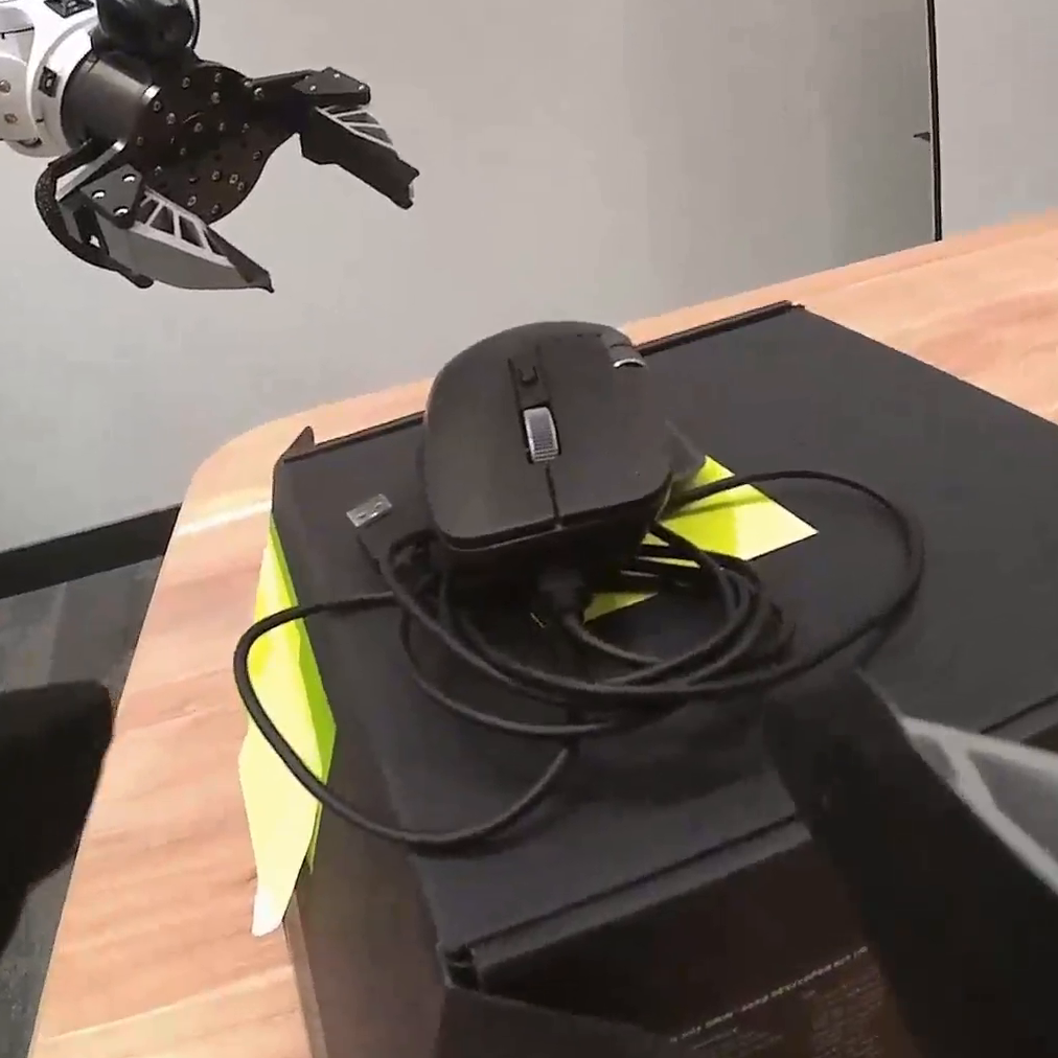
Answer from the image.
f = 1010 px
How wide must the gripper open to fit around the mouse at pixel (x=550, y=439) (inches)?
The estimated width of the mouse at pixel (x=550, y=439) is 2.4 inches.

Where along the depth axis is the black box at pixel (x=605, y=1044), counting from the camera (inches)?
The image puts the black box at pixel (x=605, y=1044) at a depth of 6.2 inches.

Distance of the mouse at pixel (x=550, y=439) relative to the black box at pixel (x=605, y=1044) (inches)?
The direct distance between the black box at pixel (x=605, y=1044) and the mouse at pixel (x=550, y=439) works out to 5.0 inches.

